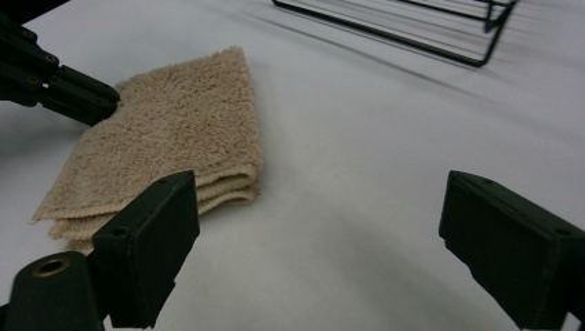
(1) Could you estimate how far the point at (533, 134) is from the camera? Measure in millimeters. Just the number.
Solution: 164
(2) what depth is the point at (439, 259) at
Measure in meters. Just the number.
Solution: 0.136
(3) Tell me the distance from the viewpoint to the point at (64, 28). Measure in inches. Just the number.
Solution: 13.4
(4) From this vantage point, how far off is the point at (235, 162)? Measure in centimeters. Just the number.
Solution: 16.7
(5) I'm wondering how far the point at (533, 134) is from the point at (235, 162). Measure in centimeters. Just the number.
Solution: 16.6
